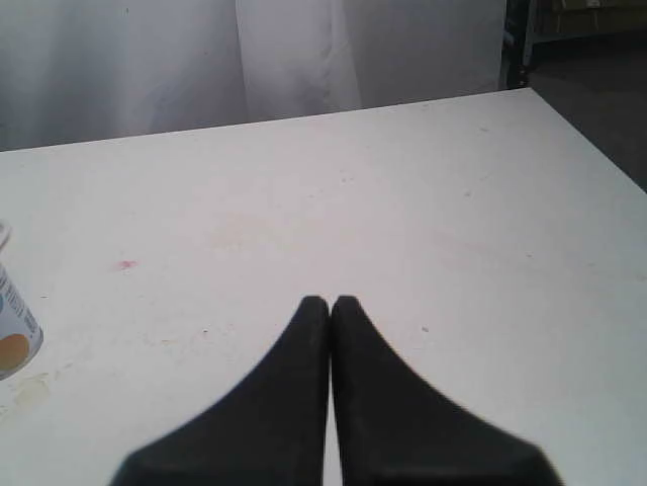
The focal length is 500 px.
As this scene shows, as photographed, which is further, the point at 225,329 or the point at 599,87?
the point at 599,87

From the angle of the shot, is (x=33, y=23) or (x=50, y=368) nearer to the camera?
(x=50, y=368)

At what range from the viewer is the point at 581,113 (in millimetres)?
2285

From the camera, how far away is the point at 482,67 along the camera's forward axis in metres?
0.835

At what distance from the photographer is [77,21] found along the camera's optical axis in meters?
0.777

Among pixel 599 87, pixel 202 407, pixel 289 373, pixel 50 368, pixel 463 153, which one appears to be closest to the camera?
pixel 289 373

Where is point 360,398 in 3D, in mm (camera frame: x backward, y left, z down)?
(-72, -6, 26)

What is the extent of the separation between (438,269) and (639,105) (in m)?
2.389

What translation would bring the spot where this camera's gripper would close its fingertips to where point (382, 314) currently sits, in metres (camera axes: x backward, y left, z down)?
(-0.250, -0.043, 0.035)

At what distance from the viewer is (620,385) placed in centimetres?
30.4

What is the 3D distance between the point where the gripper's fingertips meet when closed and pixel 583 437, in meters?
0.230

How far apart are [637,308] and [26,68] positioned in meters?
0.880

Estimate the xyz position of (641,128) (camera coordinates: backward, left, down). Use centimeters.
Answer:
(-211.4, -134.1, -39.4)

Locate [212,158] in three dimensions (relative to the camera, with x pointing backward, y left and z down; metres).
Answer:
(-0.619, 0.136, -0.079)

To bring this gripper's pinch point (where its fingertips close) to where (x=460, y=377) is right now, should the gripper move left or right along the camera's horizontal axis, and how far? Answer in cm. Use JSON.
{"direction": "right", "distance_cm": 8.6}

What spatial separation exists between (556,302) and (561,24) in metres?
2.776

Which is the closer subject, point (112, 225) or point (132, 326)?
point (132, 326)

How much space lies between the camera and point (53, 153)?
2.221ft

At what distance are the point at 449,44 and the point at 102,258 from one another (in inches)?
24.81

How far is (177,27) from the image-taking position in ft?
2.598

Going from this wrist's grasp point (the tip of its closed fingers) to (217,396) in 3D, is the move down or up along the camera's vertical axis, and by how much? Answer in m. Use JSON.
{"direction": "down", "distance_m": 0.079}

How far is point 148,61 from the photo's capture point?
0.815 meters

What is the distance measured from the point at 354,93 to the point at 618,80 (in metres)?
2.306

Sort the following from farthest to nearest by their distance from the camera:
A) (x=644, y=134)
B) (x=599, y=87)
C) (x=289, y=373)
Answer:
(x=599, y=87) > (x=644, y=134) > (x=289, y=373)

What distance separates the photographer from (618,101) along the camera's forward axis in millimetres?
2349

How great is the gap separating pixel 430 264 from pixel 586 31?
283.6cm

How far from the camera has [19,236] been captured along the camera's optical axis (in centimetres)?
50.8
